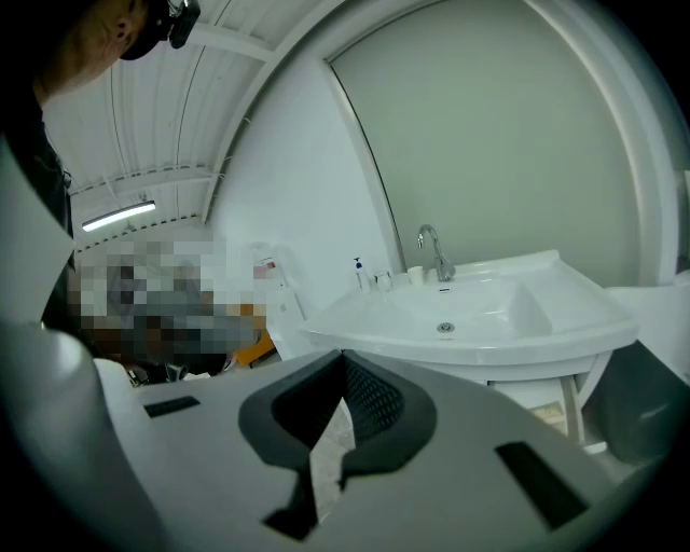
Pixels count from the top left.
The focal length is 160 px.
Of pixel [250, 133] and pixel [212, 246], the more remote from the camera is pixel [212, 246].
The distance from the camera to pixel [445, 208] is 29.0 in.
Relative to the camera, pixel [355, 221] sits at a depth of 35.8 in.
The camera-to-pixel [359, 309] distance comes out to 27.5 in.
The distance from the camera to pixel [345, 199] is 35.5 in.
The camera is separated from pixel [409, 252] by 36.5 in.
